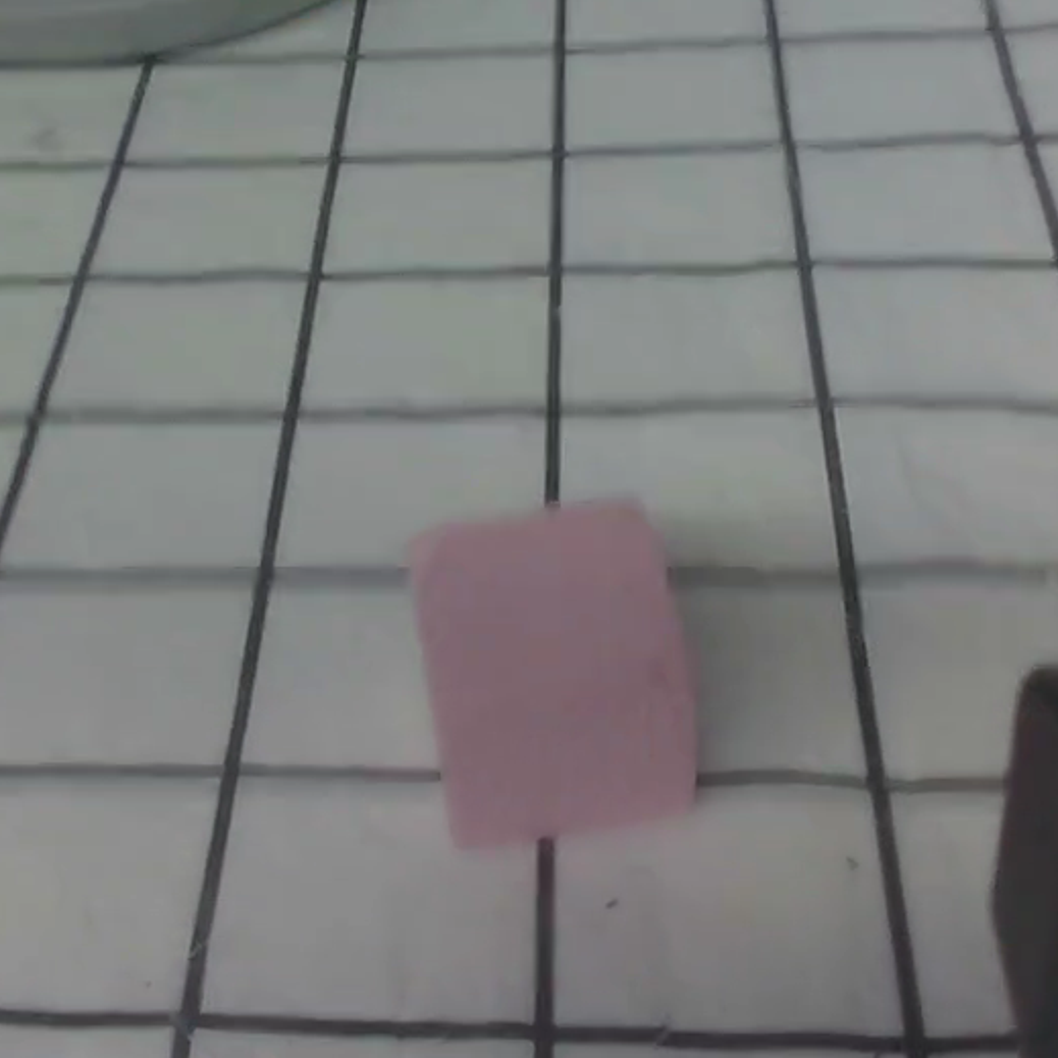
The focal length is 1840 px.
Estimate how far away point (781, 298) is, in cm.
35.2
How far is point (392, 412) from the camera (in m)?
0.338
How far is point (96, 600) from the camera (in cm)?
31.1
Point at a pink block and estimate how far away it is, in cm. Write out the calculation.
Pixel: (551, 626)
Opposite edges: (533, 516), (582, 830)
Size in pixels = √((582 - 533)² + (830 - 516)²) = 318 px
Real size ≈ 4.5 cm
Distance from the camera = focal length × real size / size in pixels = 1840 × 4.5 / 318 = 26.0 cm
